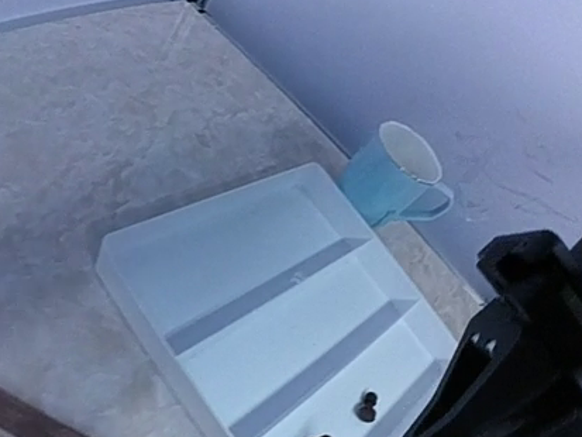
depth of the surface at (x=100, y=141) About 17.5 inches.
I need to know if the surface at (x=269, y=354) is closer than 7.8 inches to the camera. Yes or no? No.
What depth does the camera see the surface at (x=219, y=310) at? About 15.9 inches.
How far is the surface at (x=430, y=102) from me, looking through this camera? About 24.7 inches.
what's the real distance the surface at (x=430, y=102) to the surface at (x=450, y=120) About 1.4 inches.
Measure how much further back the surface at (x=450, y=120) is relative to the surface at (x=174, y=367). About 11.7 inches.
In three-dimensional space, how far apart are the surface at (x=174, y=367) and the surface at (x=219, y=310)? About 3.3 inches.
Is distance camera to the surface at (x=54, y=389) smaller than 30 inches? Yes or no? Yes.
